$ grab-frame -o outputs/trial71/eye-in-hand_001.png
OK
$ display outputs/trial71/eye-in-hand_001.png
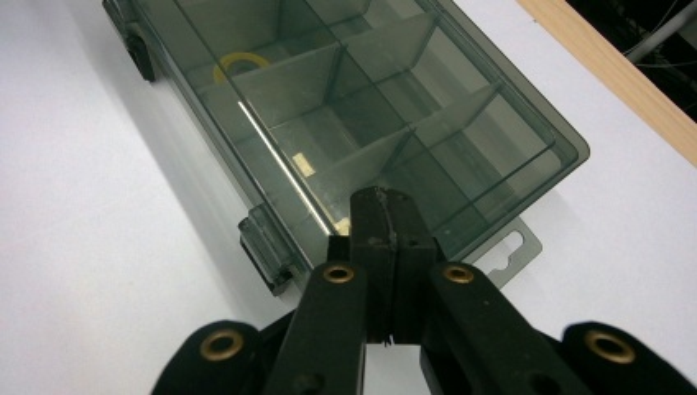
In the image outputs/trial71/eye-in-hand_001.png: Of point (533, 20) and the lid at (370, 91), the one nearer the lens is the lid at (370, 91).
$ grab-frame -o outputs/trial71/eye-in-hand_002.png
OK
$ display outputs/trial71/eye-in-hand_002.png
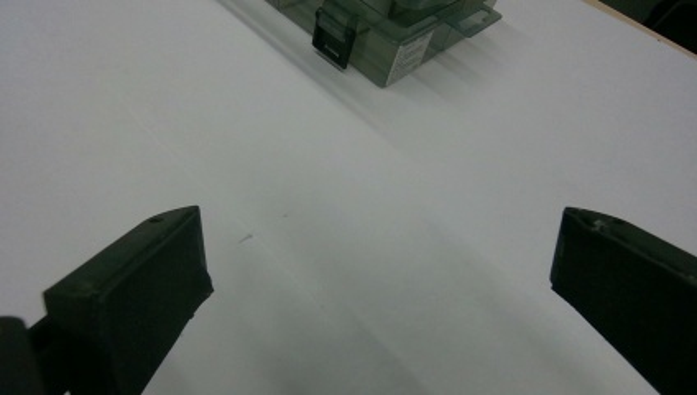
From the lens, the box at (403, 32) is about 0.18 m away.
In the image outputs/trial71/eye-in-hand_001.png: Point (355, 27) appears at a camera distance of 0.22 m.
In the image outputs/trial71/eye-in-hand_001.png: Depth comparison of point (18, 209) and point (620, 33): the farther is point (620, 33).
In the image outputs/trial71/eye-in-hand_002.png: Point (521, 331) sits 0.15 m from the camera.
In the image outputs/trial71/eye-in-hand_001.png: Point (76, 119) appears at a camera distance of 0.15 m.
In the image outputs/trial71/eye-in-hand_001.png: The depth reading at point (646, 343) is 0.17 m.
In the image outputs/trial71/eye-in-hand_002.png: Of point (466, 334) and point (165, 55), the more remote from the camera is point (165, 55).
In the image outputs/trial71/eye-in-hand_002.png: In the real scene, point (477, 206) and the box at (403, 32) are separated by 0.10 m, point to point.
